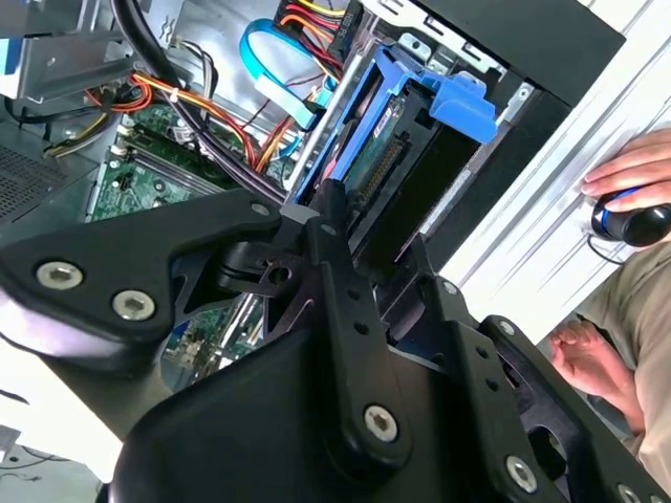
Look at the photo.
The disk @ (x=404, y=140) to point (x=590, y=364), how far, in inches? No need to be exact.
26
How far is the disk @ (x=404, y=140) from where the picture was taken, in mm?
124
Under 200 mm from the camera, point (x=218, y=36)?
No
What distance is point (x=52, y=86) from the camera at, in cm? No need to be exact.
24
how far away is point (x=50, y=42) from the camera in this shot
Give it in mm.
219
